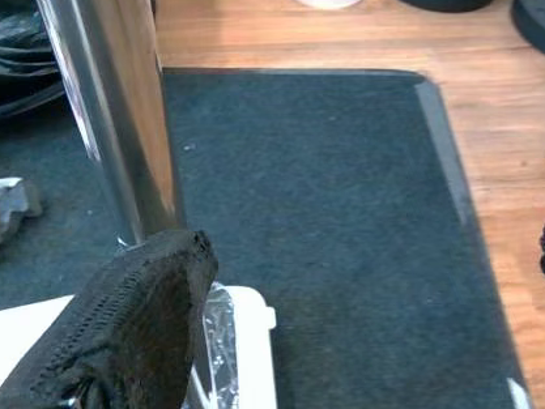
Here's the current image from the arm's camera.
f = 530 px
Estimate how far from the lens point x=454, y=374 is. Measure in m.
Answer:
roughly 0.435 m
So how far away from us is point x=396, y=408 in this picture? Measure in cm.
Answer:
roughly 42.1 cm
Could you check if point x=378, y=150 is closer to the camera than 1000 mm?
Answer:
yes
